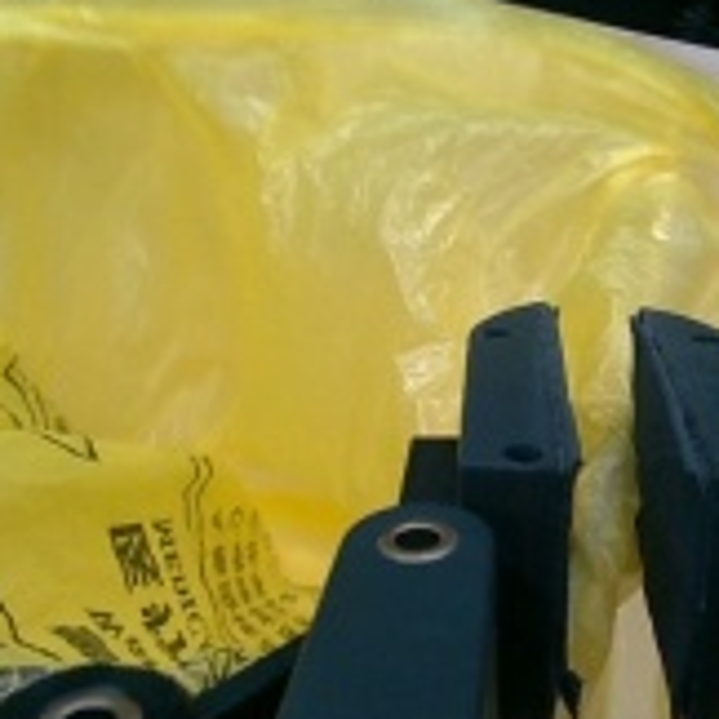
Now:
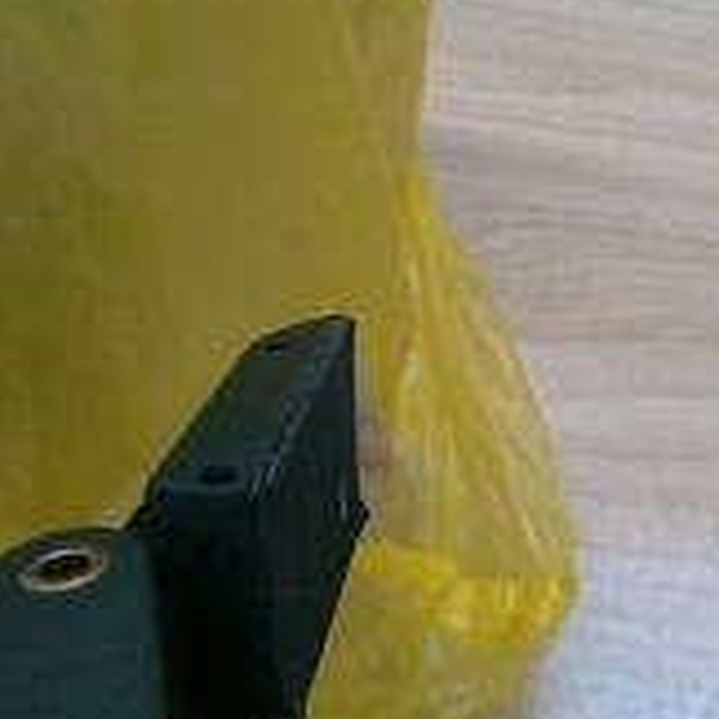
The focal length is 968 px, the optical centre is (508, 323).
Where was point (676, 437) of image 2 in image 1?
out of view
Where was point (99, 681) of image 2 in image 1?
on the gripper
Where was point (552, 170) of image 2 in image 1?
out of view
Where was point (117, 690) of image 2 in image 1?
on the gripper
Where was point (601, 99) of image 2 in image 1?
out of view
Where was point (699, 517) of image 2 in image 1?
out of view
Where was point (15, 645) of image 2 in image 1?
on the gripper
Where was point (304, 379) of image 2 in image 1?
on the gripper
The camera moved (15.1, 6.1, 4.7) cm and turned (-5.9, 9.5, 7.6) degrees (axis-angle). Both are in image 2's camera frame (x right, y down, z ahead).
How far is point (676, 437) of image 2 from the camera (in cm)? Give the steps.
Match in image 1: out of view, so can't triangulate
Depth ≈ 18.9 cm
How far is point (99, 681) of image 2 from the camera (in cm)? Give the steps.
Match in image 1: it moves with the camera, so can't triangulate
Depth ≈ 5.5 cm
